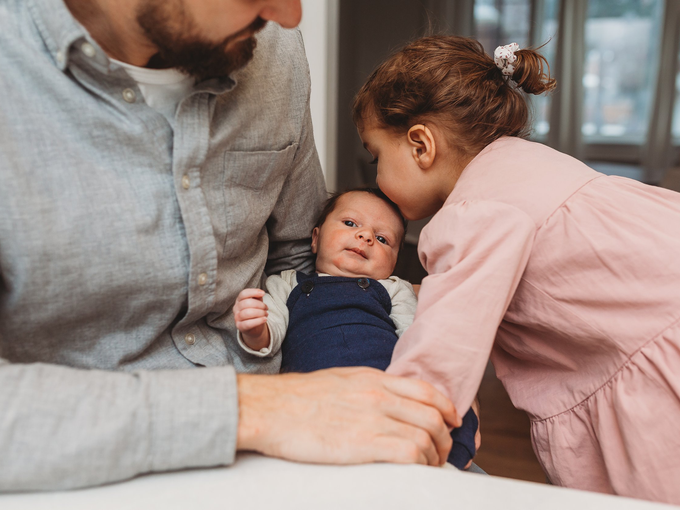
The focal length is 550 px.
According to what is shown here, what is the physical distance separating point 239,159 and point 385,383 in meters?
0.47

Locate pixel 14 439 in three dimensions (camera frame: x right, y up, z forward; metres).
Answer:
(-0.34, -0.19, 0.56)

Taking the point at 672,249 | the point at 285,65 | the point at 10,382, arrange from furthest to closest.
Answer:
the point at 285,65, the point at 672,249, the point at 10,382

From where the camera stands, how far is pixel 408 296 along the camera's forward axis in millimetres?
1248

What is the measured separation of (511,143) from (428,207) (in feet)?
0.88

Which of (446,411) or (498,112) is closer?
(446,411)

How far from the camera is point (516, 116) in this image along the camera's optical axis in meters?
1.26

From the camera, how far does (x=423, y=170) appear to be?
123 cm

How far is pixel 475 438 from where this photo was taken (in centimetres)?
92

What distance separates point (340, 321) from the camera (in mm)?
1098

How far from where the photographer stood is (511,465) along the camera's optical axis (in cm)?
205

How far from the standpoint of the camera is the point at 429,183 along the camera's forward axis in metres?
1.24

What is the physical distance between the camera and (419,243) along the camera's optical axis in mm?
1010

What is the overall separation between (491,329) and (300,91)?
598 mm

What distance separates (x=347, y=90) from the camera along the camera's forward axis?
285 cm

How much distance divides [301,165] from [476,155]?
1.31 ft

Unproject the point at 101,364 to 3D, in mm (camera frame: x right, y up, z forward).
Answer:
(-367, -168, 832)

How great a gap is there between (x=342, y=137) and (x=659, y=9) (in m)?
2.82

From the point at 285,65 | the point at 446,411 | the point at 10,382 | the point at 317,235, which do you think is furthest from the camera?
the point at 317,235

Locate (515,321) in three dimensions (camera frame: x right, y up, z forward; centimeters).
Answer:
(32, -12, 99)

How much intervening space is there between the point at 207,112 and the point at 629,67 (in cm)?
442

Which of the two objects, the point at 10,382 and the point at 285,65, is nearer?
the point at 10,382

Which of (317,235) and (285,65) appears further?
(317,235)
